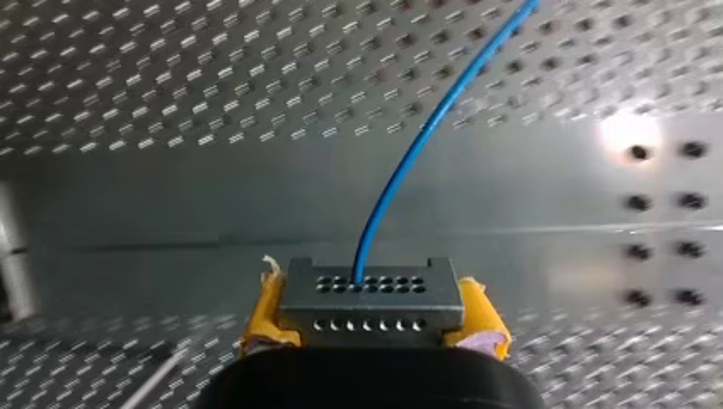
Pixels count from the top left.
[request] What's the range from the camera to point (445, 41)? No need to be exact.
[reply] 30 centimetres.
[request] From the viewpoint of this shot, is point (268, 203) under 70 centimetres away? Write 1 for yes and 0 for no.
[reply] 1
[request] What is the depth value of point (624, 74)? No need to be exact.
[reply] 29 centimetres.
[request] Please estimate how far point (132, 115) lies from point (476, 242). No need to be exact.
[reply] 23 centimetres.
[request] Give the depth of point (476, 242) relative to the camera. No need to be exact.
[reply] 32 centimetres.
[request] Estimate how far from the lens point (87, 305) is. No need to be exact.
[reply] 36 centimetres.
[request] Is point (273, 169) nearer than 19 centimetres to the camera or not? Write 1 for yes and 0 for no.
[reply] 0
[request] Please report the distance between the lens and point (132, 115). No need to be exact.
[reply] 33 centimetres.
